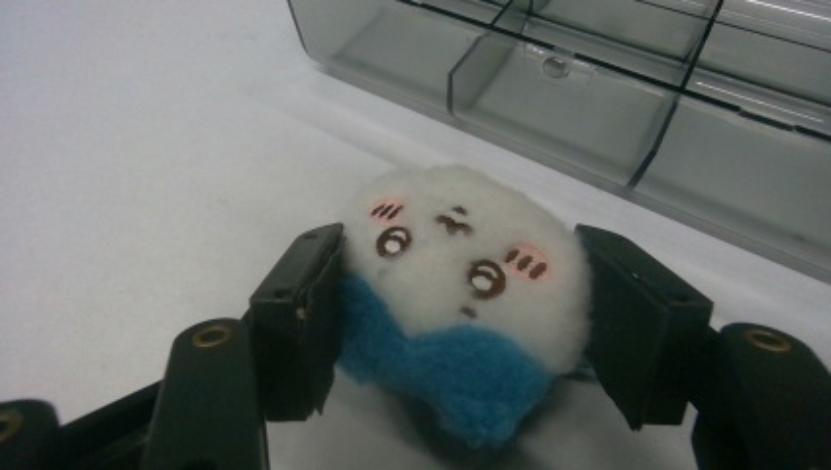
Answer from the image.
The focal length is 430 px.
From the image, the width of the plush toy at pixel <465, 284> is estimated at 4.9 centimetres.
